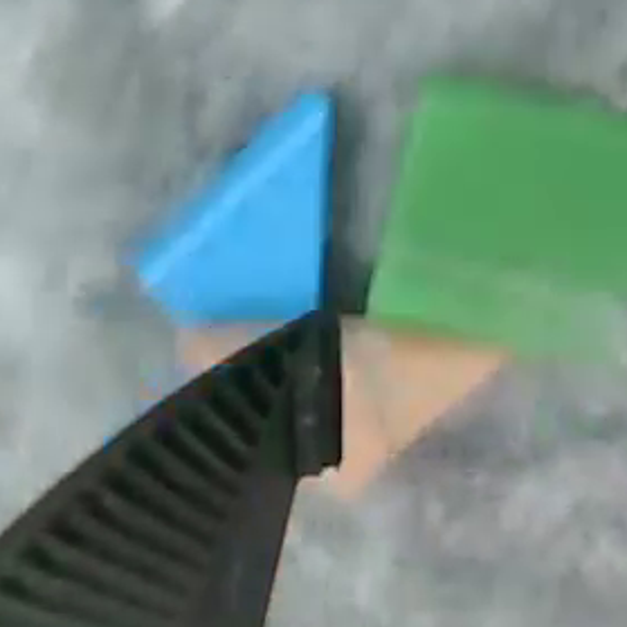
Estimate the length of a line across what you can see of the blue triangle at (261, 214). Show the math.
Physical size: about 2.1 cm
Endpoints: (221, 174), (328, 280)
Size in pixels = sqrt((328 - 221)^2 + (280 - 174)^2) = 151 px
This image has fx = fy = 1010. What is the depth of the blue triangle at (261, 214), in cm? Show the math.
Depth = focal length * physical size / size in pixels = 1010 * 2.1 / 151 = 14.0 cm
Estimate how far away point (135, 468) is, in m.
0.097
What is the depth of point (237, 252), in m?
0.134
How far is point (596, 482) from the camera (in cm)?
16.0
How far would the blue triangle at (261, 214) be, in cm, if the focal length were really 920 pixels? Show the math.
Depth = focal length * physical size / size in pixels = 920 * 2.1 / 151 = 12.8 cm
